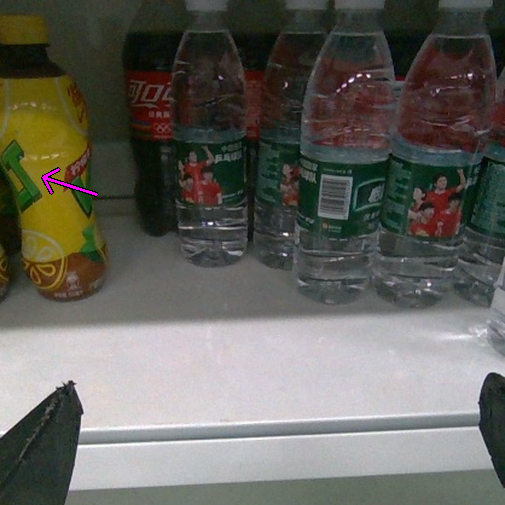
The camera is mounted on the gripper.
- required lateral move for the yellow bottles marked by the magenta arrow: left
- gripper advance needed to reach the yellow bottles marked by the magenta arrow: 0.259 m
